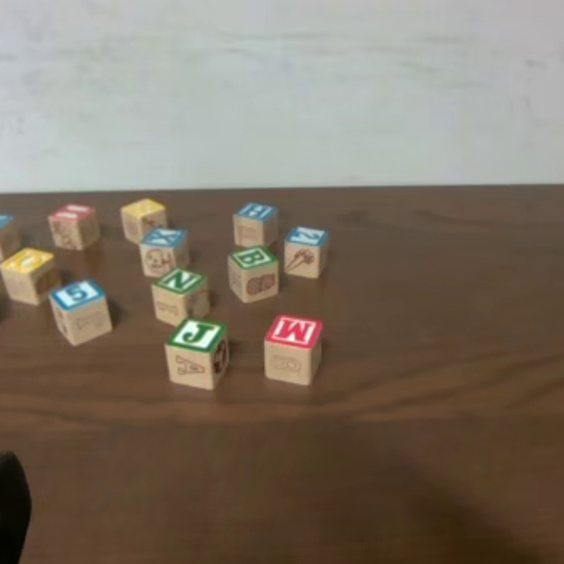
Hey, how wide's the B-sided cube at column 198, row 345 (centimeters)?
About 4.0 cm
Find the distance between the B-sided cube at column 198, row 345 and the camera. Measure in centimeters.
About 32.7 cm
